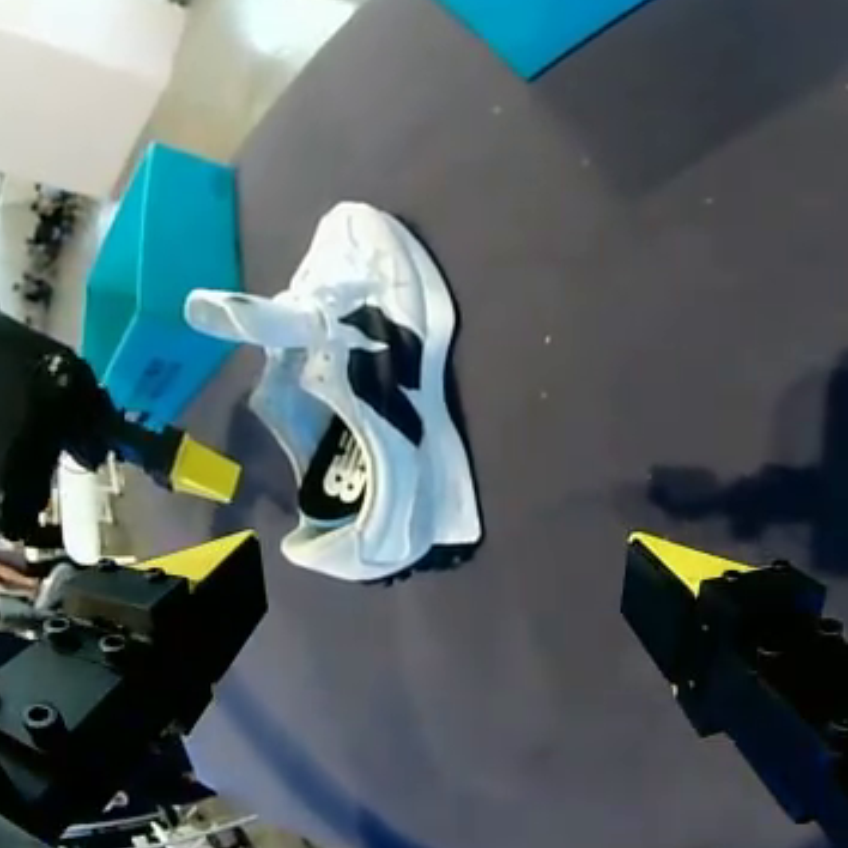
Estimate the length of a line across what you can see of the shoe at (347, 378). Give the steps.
Actual span: about 21.3 cm
Opposite edges: (301, 265), (423, 562)
Apparent span = sqrt((423 - 301)^2 + (562 - 265)^2) = 321 px
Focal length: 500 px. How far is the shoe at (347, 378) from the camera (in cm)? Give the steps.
Depth = focal length * actual span / apparent span = 500 * 21.3 / 321 = 33.2 cm
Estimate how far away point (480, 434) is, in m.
0.340
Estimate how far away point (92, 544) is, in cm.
150.7
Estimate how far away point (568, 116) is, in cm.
32.4
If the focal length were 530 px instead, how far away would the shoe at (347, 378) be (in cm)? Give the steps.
Depth = focal length * actual span / apparent span = 530 * 21.3 / 321 = 35.2 cm
